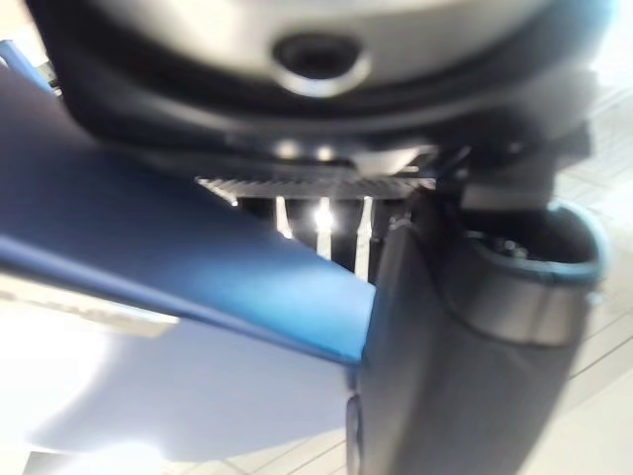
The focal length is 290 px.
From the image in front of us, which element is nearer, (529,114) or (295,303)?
(529,114)

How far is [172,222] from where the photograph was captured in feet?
0.205

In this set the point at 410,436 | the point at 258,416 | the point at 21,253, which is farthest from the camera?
the point at 258,416

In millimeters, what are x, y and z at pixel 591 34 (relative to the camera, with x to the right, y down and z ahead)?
(39, -33, 42)

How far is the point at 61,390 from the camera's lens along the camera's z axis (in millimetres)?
63

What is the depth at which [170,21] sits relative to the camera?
0.123 ft

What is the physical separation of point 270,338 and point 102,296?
3.3 cm

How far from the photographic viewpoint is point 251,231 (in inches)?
3.12

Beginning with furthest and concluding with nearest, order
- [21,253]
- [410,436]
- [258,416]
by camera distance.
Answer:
[258,416] → [410,436] → [21,253]

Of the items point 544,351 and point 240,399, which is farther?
point 240,399

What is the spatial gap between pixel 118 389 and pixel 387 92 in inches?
3.23

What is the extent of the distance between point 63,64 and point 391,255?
0.214ft

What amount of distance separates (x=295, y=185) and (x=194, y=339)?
0.143 ft

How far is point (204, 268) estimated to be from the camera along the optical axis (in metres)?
0.063

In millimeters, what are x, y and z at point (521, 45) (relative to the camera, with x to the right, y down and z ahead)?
(28, -30, 42)

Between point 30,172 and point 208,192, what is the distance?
3.3cm

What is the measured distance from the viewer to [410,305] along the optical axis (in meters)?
0.061

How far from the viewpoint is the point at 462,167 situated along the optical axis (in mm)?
53

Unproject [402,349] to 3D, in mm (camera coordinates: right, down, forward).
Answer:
(16, 20, 64)

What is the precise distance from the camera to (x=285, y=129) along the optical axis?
50 millimetres

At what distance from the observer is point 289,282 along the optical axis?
8.1cm

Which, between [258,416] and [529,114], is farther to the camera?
[258,416]

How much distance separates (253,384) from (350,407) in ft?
0.092
